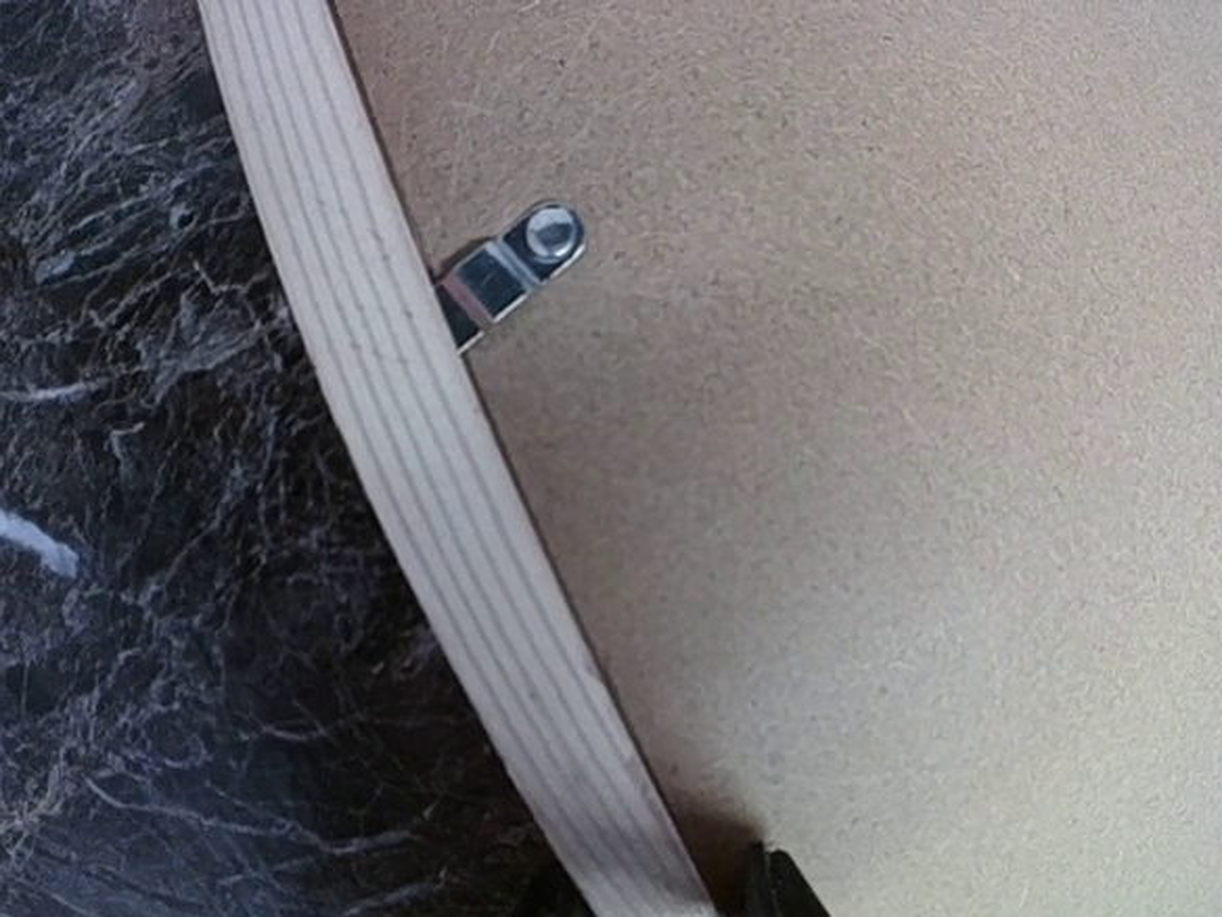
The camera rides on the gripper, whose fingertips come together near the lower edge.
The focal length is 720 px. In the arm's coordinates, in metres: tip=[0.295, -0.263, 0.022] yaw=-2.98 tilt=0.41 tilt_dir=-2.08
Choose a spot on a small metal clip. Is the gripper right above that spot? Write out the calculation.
Small metal clip: pixel (503, 271)
Where the gripper would land: (666, 885)
Offset right in the image ≈ -0.018 m
Offset up in the image ≈ 0.084 m
Image right, in the arm's axes = (cos(yaw), sin(yaw)) = (cos(-2.98), sin(-2.98)) = (-0.987, -0.161)
Image up, in the arm's axes = (-sin(yaw), cos(yaw)) = (0.161, -0.987)
Move = offset right × image right + offset up × image up = -0.018 × (-0.987, -0.161) + 0.084 × (0.161, -0.987) = (0.031, -0.080) m
New position = tip + move = (0.295, -0.263) + (0.031, -0.080) = (0.326, -0.343) m
Length of the move = √(0.031² + (-0.080)²) = 0.086 m
Lined up (within 0.02 m)? 0.086 ≥ 0.02, so no
